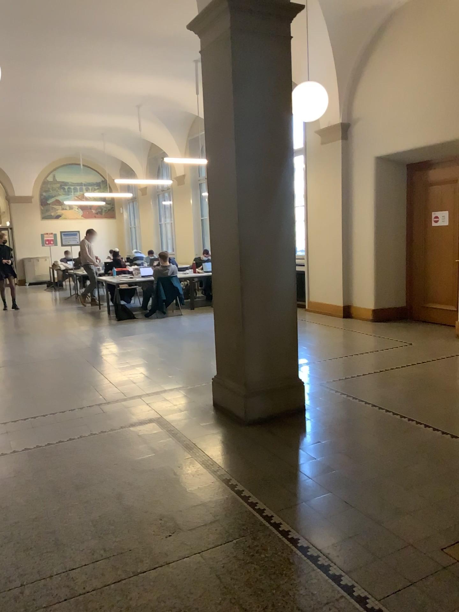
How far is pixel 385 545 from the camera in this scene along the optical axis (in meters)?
2.48

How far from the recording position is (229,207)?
3982mm

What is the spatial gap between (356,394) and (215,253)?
185 centimetres

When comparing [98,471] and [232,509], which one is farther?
[98,471]

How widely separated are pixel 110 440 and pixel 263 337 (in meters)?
1.45

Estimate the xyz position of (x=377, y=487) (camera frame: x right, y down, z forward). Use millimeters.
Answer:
(890, 1124, 3023)

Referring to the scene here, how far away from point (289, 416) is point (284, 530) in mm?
1641

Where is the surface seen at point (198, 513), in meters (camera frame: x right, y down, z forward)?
(-0.17, 1.20, 2.84)

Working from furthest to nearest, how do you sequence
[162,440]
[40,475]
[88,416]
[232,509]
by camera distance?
1. [88,416]
2. [162,440]
3. [40,475]
4. [232,509]

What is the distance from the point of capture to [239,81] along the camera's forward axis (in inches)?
153

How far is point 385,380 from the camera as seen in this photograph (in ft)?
16.3

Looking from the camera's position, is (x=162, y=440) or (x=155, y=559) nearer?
(x=155, y=559)

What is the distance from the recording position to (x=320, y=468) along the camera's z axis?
3.30 meters

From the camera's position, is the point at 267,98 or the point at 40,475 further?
the point at 267,98

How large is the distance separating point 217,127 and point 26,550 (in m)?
3.17

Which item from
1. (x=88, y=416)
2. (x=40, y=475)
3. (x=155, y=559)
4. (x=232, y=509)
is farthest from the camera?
(x=88, y=416)

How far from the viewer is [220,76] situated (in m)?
3.94

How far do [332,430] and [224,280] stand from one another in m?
1.45

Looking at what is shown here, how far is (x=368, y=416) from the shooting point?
414 cm

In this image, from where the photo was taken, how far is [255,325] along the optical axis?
4.16m

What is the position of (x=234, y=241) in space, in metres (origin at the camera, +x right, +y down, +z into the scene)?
(0.05, -0.46, 4.07)

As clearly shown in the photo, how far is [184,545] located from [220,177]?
2.62 metres

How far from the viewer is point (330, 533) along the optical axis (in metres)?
2.59
